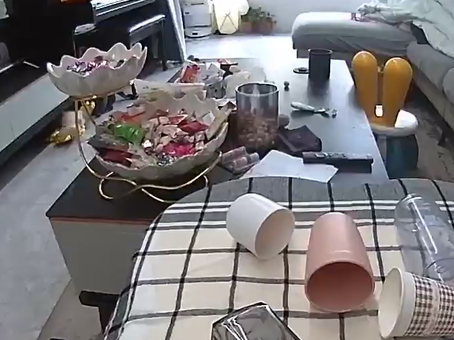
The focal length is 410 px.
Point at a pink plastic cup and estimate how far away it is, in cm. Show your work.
Position in the image: (338, 263)
Edges: (306, 262), (370, 262)
Apparent span = 370 - 306 = 64 px
Physical span: about 6.6 cm
Distance from the camera = focal length * physical span / apparent span = 410 * 6.6 / 64 = 42.3 cm
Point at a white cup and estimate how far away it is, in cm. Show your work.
Position in the image: (259, 225)
Edges: (231, 203), (288, 244)
Apparent span = sqrt((288 - 231)^2 + (244 - 203)^2) = 70 px
Physical span: about 8.7 cm
Distance from the camera = focal length * physical span / apparent span = 410 * 8.7 / 70 = 51.0 cm
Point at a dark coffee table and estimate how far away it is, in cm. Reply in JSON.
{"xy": [357, 117], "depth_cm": 114.5}
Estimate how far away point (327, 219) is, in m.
0.481
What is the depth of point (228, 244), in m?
0.536
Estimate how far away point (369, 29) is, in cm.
231.0
